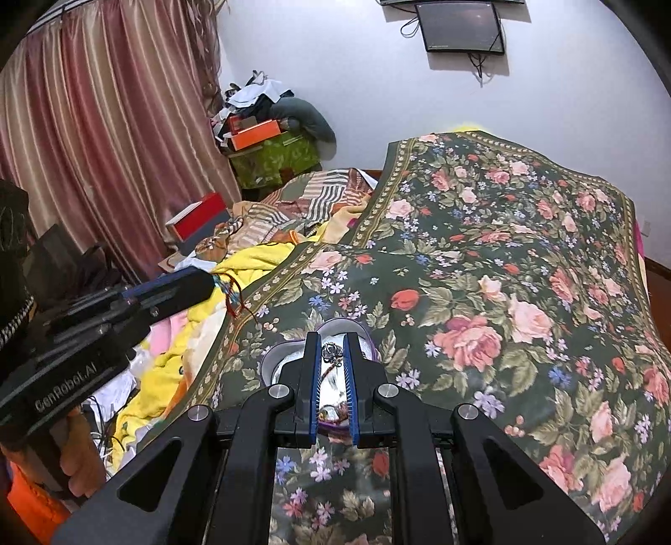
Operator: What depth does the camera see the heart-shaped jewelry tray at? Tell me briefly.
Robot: Its depth is about 229 millimeters.
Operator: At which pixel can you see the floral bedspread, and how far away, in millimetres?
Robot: (503, 260), 295 millimeters
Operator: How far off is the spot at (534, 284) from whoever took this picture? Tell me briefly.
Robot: Approximately 234 millimeters.
